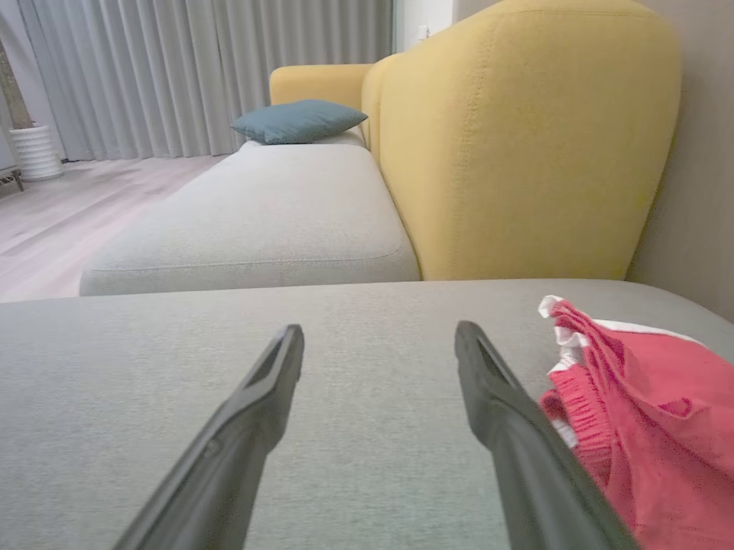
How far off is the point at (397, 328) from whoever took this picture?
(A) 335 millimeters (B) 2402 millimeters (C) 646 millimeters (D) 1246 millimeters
A
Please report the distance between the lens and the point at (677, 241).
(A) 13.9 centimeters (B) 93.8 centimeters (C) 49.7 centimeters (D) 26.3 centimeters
C
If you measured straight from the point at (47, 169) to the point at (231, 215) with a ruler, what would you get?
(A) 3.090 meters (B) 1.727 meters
A
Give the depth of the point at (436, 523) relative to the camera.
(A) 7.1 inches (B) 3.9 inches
A
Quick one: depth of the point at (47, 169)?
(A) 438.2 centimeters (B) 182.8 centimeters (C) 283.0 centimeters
C
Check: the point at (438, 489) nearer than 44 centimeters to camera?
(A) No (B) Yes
B
